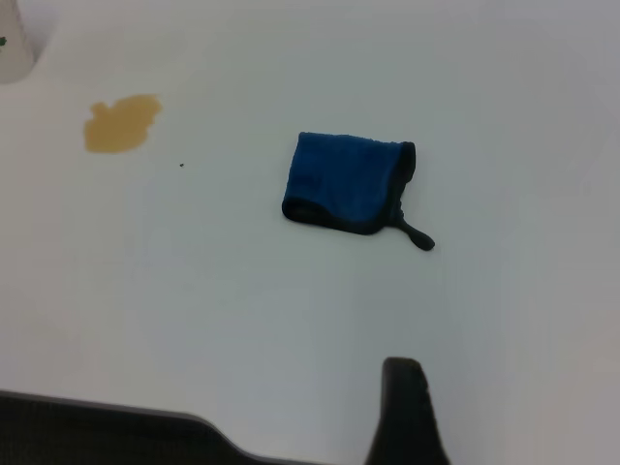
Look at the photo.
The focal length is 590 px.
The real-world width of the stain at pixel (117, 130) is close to 2.7in.
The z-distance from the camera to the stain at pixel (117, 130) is 24.0in.
